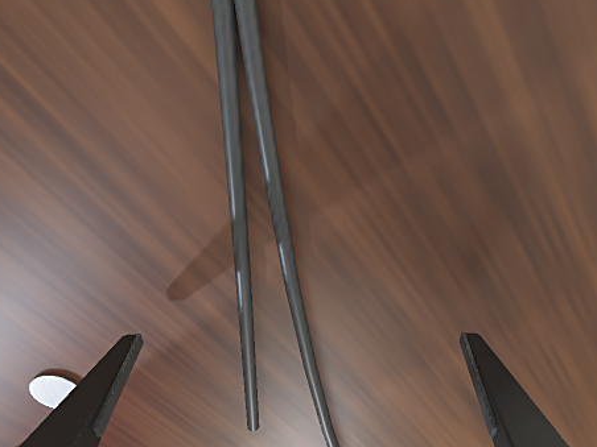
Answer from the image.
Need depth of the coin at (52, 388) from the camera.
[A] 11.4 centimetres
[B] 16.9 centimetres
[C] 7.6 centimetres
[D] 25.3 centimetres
B
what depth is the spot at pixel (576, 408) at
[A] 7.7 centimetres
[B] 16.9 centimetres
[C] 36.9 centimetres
B
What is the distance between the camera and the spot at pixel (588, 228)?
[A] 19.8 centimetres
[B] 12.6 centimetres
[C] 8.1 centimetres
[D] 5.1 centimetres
B
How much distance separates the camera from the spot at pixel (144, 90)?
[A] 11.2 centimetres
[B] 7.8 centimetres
A
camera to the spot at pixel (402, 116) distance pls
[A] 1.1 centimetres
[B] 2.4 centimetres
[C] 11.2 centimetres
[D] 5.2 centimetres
C
